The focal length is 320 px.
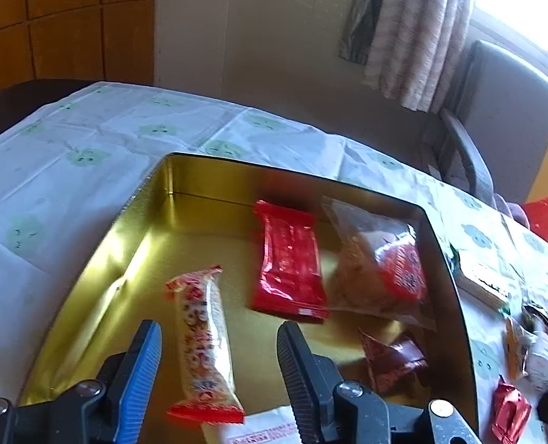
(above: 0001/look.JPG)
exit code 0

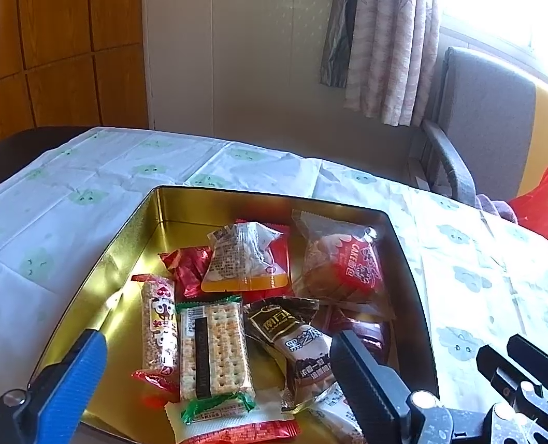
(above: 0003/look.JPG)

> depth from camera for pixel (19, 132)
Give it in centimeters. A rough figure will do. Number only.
68
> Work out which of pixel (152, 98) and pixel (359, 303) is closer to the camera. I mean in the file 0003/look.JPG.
pixel (359, 303)
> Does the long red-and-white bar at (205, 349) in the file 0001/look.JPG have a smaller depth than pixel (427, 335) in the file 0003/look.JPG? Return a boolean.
True
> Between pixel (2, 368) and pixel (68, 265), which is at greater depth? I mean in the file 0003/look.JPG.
pixel (68, 265)
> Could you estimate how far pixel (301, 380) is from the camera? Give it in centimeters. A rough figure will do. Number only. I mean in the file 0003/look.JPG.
19
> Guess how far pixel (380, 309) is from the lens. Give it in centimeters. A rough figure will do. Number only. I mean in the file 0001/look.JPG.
24
